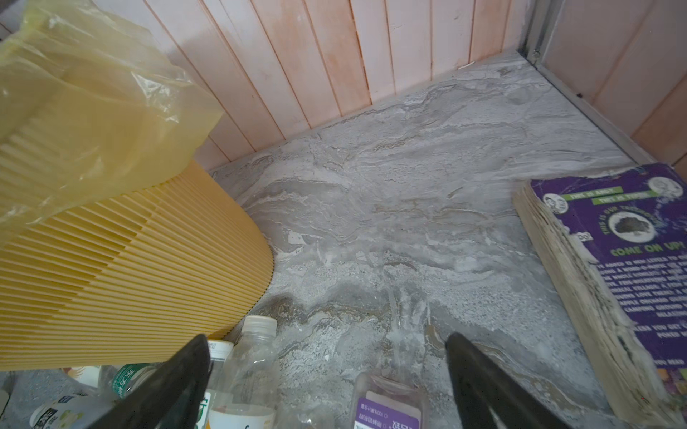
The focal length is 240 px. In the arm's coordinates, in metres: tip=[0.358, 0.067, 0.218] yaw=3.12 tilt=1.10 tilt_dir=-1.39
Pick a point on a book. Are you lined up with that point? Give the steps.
Book: at (604, 224)
Going straight down, the gripper lands at: (396, 369)
Offset right in the image ~ 0.215 m
Offset up in the image ~ 0.104 m
Image right, in the arm's axes = (cos(yaw), sin(yaw)) = (cos(3.12), sin(3.12)) = (-1.000, 0.022)
Image up, in the arm's axes = (-sin(yaw), cos(yaw)) = (-0.022, -1.000)
Move = offset right * image right + offset up * image up = 0.215 * (-1.000, 0.022) + 0.104 * (-0.022, -1.000) = (-0.217, -0.099) m
Target = tip + move = (0.358, 0.067) + (-0.217, -0.099) = (0.141, -0.032) m
Distance to move = sqrt((-0.217)**2 + (-0.099)**2) = 0.239 m
Lined up (within 0.02 m)? 0.239 >= 0.02, so no
